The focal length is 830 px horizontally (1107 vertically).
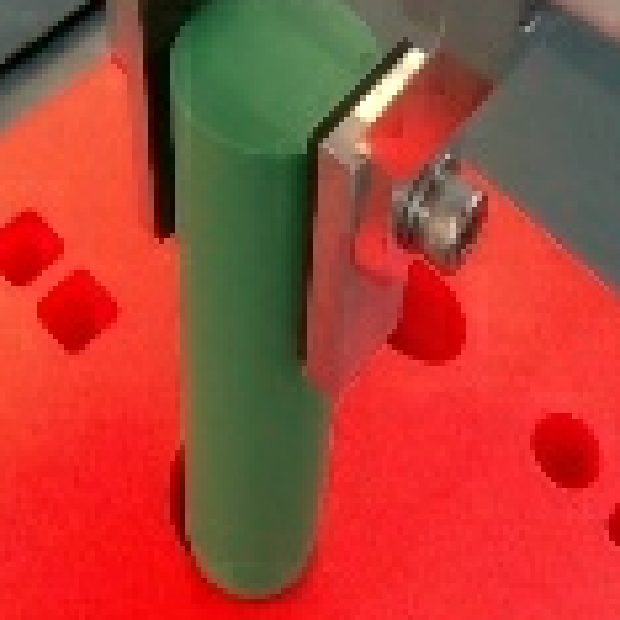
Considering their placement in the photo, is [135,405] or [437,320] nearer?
[135,405]

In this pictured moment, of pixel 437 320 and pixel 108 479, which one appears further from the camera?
pixel 437 320

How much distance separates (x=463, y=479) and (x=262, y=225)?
10.8 cm

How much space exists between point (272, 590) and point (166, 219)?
0.07 metres

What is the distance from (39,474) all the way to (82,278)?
2.01 inches

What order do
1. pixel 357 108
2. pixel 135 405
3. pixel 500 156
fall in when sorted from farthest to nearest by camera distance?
pixel 500 156
pixel 135 405
pixel 357 108

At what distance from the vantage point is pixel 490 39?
10.7 cm

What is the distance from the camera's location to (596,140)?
0.36 meters

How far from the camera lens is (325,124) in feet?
0.40

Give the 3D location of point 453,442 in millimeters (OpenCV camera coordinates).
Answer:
(37, 26, 219)

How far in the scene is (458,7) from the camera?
0.11m

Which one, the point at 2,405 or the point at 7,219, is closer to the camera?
the point at 2,405

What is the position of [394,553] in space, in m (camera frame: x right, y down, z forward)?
(0.020, 0.045, 0.201)

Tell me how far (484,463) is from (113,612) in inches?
3.87

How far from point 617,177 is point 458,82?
0.26 meters

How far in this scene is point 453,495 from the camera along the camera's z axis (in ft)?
0.69

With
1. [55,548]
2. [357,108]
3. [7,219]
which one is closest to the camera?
[357,108]

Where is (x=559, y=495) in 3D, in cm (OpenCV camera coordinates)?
(6.3, 3.6, 21.5)

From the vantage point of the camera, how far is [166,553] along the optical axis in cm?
19.3

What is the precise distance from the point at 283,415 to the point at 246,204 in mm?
40

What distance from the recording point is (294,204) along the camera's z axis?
125mm

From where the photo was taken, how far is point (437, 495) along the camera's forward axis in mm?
210

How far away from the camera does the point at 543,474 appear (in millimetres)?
217
